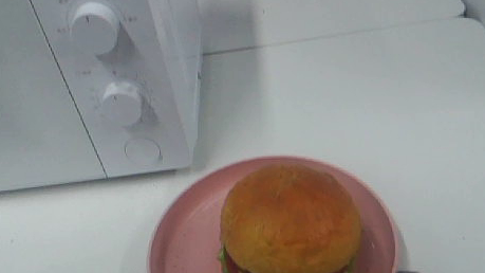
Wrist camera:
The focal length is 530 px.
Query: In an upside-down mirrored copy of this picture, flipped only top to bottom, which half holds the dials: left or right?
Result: left
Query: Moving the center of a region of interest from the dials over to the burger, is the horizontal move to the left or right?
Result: right
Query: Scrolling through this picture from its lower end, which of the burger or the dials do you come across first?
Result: the burger
